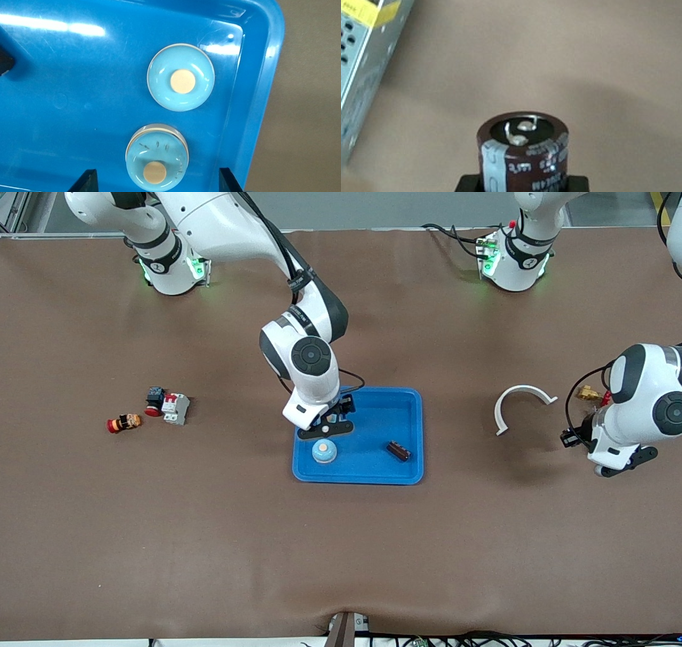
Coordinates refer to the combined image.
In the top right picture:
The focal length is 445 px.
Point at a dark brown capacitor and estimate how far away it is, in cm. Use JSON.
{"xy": [525, 164], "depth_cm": 13.6}
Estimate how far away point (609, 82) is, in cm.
21.9
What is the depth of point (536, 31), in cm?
21.7
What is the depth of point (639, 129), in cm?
22.3
